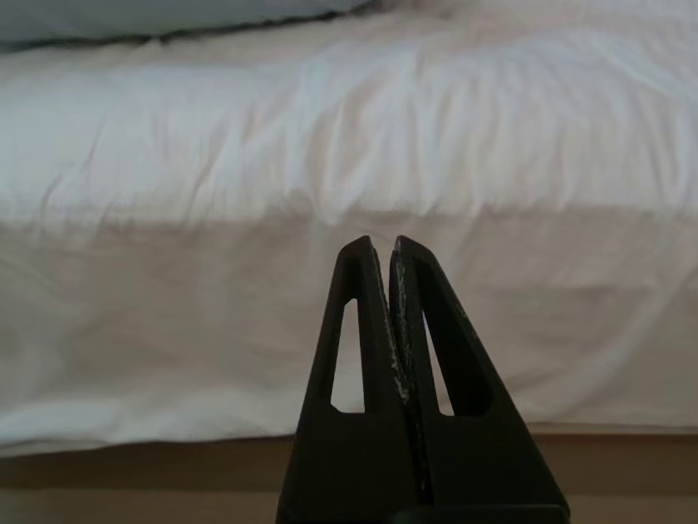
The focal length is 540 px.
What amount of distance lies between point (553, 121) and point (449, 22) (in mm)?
216

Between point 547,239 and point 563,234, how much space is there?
12mm

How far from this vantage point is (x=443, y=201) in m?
0.360

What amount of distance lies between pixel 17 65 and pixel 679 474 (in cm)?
96.0

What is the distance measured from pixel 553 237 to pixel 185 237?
0.830 feet

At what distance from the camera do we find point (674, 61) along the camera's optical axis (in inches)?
18.30

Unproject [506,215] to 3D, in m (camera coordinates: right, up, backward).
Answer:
(0.106, 0.031, -0.361)

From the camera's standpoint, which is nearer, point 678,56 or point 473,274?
point 473,274

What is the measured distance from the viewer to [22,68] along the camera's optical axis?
17.56 inches

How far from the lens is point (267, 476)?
781 millimetres

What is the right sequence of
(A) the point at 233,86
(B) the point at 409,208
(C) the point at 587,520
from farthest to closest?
(C) the point at 587,520 > (A) the point at 233,86 > (B) the point at 409,208

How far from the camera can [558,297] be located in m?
0.389

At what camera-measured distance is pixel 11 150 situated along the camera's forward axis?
0.379 meters

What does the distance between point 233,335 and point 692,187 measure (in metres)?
0.349

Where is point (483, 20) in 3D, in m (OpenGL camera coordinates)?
(0.137, 0.246, -0.550)

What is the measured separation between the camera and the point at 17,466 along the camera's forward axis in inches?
31.01

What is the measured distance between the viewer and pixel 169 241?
371 millimetres

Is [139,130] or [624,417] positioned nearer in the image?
[139,130]

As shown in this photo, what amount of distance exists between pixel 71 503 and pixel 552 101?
2.637ft

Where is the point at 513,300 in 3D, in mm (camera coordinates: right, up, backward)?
(120, -29, -390)

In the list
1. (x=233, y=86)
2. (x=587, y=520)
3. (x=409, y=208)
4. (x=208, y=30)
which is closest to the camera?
(x=409, y=208)

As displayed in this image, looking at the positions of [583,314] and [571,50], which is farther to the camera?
[571,50]

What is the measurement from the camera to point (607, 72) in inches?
17.42
